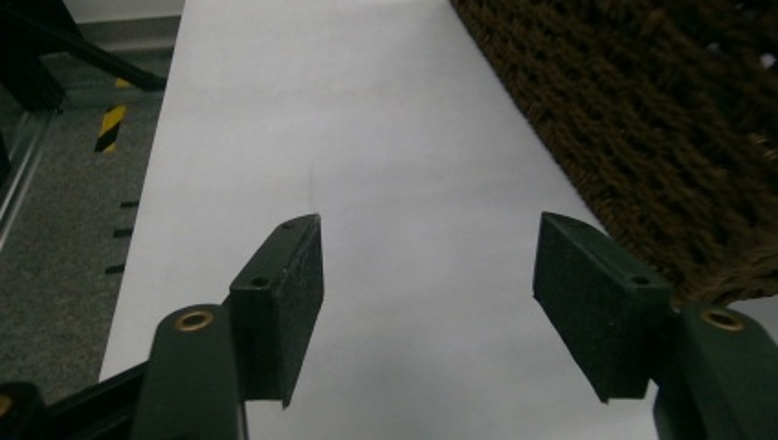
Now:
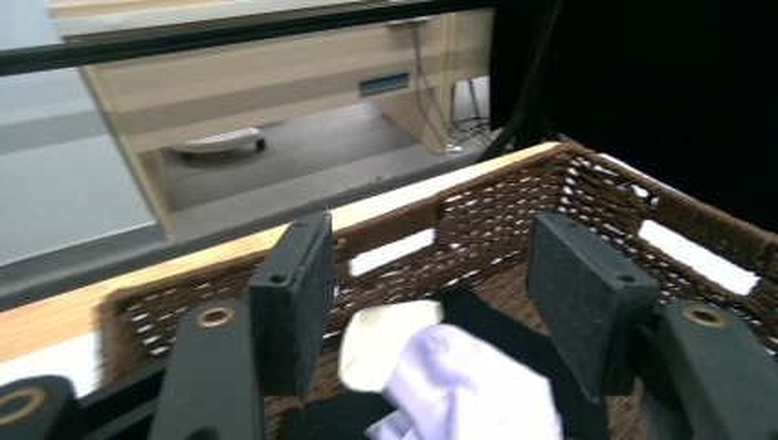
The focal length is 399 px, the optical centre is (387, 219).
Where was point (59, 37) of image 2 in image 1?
out of view
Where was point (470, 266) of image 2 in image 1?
out of view
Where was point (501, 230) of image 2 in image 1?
out of view
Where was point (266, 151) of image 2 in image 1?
out of view
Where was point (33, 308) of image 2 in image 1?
out of view
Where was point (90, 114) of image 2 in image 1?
out of view
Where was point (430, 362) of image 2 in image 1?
out of view
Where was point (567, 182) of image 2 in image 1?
out of view
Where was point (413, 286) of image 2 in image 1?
out of view
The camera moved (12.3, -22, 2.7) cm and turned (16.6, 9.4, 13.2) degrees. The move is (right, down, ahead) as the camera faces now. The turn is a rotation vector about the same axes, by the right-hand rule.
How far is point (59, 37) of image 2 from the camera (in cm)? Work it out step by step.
In image 1: out of view, so can't triangulate
Depth ≈ 98.4 cm
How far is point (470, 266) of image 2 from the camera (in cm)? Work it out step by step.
In image 1: out of view, so can't triangulate
Depth ≈ 37.2 cm
